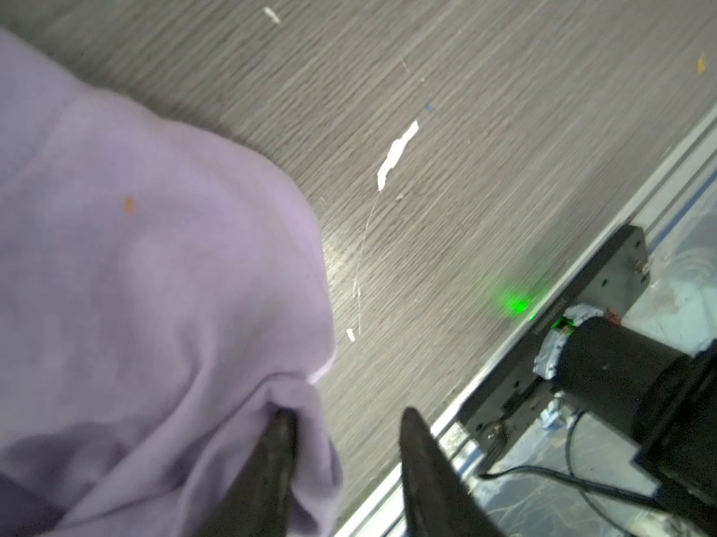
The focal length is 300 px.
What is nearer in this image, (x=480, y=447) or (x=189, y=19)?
(x=189, y=19)

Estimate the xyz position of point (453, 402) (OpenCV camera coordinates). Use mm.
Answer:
(68, 89, 223)

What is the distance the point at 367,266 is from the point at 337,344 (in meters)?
0.043

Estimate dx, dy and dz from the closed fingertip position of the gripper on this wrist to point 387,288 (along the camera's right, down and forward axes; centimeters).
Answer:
(2.1, -3.8, 7.1)

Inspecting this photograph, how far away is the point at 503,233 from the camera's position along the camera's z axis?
0.630ft

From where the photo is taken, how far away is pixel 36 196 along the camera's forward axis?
7.0cm

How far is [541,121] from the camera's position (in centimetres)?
17.6

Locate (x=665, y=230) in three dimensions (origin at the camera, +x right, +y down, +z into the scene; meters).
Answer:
(0.261, -0.031, 0.269)

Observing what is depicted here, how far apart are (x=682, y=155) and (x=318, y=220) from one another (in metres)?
0.308

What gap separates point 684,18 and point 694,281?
0.233 meters

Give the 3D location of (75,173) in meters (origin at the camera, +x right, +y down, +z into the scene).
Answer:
(-0.073, -0.023, 0.073)

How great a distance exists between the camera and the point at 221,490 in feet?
0.284

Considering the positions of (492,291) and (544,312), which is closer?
(492,291)

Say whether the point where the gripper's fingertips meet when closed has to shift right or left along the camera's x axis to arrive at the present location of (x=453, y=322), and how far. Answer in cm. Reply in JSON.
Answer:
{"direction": "right", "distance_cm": 6.6}

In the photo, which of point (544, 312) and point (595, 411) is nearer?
point (595, 411)

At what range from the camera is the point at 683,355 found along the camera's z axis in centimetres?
18.1

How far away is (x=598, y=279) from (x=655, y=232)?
0.286 feet

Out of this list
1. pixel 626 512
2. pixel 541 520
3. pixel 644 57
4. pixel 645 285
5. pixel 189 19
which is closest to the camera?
pixel 189 19

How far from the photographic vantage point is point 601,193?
0.729 feet

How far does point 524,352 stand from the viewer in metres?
0.224

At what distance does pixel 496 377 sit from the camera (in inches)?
8.84

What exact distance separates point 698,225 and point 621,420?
0.221 metres

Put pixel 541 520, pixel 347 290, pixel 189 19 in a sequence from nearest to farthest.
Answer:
pixel 189 19 < pixel 347 290 < pixel 541 520

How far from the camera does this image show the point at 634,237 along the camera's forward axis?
23.8 centimetres

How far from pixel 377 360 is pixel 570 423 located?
240 millimetres

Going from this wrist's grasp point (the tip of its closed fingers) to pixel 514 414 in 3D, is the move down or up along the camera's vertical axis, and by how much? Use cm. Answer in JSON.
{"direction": "down", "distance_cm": 5.1}

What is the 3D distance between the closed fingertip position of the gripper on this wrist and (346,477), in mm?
129
